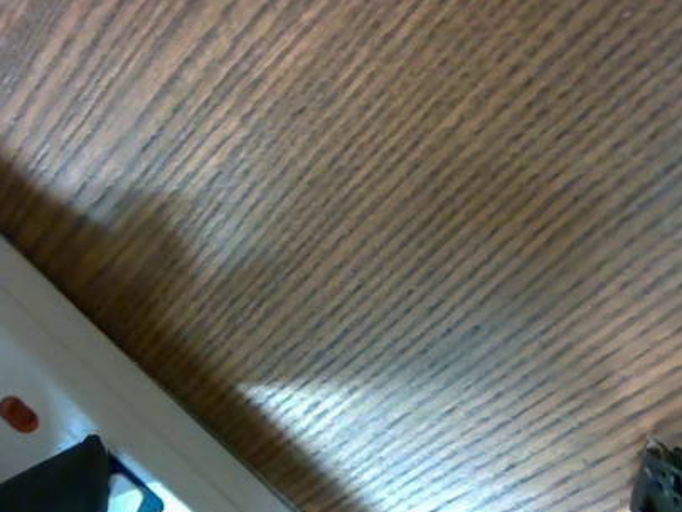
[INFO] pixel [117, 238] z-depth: 0.11 m
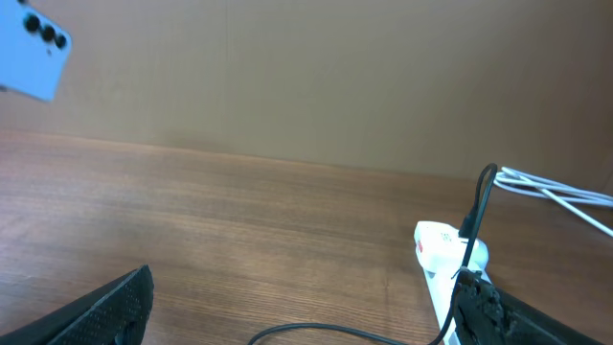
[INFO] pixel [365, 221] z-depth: 0.46 m
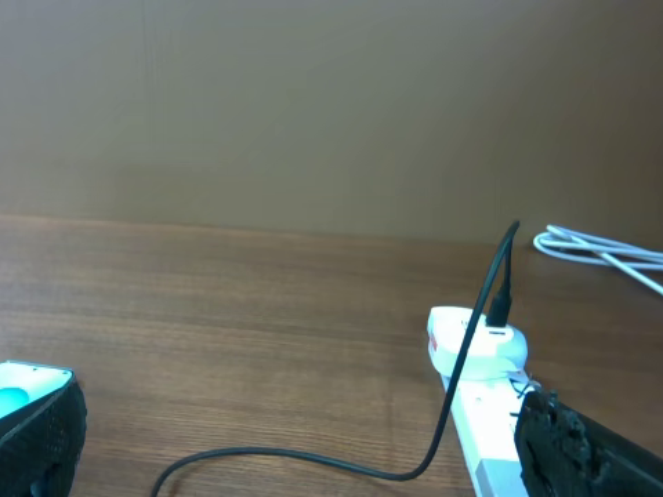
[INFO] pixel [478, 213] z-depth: 0.63 m
